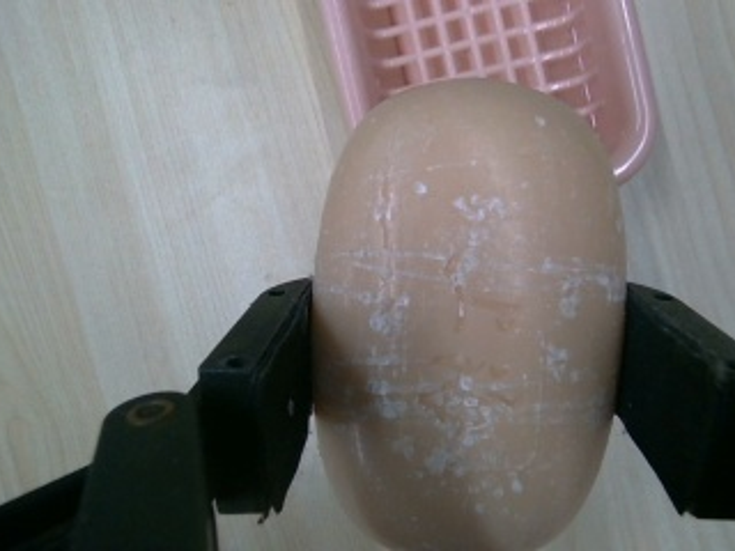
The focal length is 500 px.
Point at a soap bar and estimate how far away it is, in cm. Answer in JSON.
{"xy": [469, 288], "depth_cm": 7.6}
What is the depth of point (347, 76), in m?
0.140
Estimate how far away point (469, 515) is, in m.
0.079
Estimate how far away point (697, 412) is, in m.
0.070
